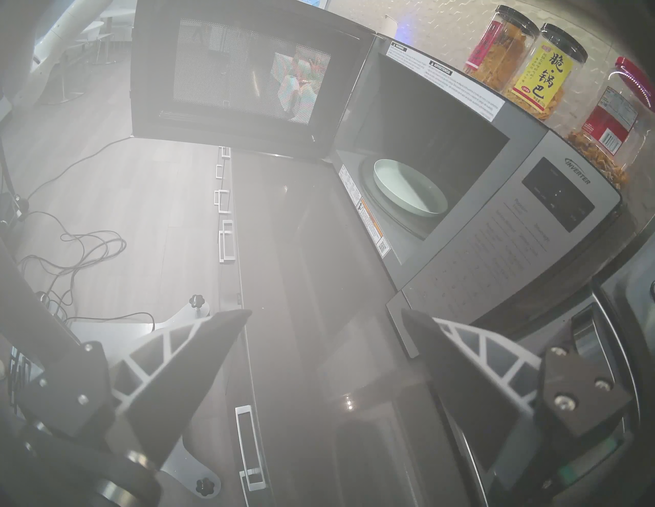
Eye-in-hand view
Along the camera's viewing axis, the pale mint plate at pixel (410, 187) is 0.55 m out.
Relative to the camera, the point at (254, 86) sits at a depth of 0.45 m.
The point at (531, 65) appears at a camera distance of 0.31 m.
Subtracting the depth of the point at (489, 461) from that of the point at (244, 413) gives 0.22 m.
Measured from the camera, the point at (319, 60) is 0.44 m away.
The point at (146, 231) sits 1.27 m from the camera.
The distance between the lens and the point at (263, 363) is 0.27 m.
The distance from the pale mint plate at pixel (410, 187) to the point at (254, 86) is 0.38 m.
